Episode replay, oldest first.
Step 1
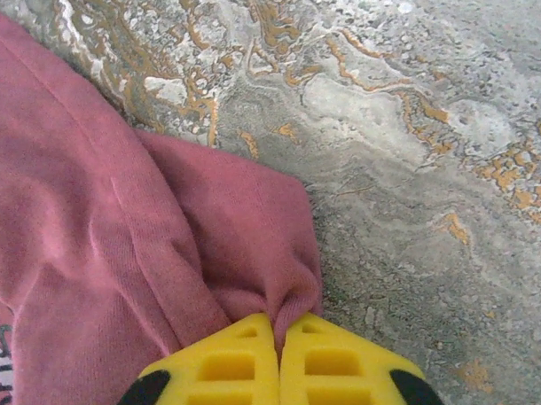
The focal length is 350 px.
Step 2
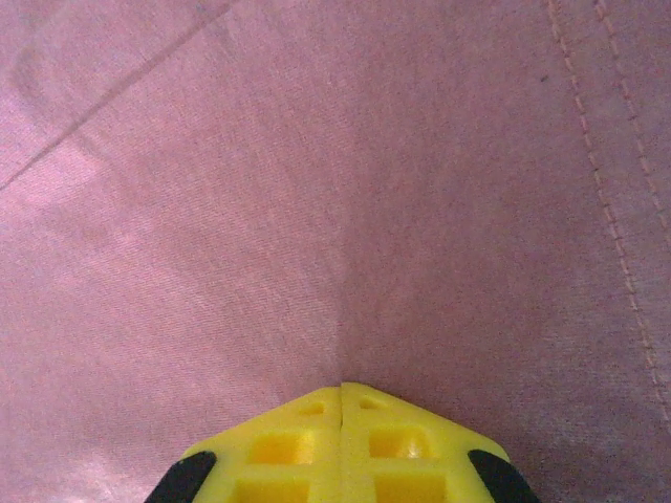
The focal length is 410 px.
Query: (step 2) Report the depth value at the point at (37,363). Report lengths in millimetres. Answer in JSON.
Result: {"value_mm": 135}
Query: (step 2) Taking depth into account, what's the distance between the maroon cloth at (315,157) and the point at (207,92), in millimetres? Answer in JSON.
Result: {"value_mm": 30}
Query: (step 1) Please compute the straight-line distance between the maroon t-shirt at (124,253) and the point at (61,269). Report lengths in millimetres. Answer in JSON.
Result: {"value_mm": 28}
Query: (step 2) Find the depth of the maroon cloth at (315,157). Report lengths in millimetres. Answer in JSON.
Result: {"value_mm": 87}
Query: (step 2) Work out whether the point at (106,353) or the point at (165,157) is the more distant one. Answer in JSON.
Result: {"value": "point at (106,353)"}
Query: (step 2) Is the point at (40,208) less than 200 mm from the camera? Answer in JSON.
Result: {"value": true}
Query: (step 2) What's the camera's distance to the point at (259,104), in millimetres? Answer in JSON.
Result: {"value_mm": 88}
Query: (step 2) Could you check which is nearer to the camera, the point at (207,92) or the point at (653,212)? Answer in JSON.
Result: {"value": "point at (653,212)"}
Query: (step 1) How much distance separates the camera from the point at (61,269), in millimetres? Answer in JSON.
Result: {"value_mm": 113}
